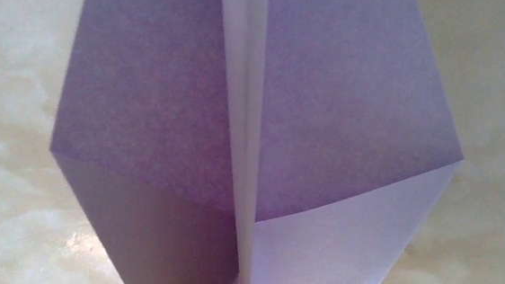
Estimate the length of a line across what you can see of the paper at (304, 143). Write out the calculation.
Actual span ≈ 10.7 cm
Endpoints: (52, 143), (457, 143)
Span in pixels = 457 − 52 = 405 px
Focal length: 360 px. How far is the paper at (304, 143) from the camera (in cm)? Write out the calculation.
Depth = focal length × actual span / span in pixels = 360 × 10.7 / 405 = 9.5 cm
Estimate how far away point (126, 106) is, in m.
0.086
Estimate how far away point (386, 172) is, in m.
0.096
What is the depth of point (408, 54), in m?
0.092
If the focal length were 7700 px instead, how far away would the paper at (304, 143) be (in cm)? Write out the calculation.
Depth = focal length × actual span / span in pixels = 7700 × 10.7 / 405 = 203.4 cm
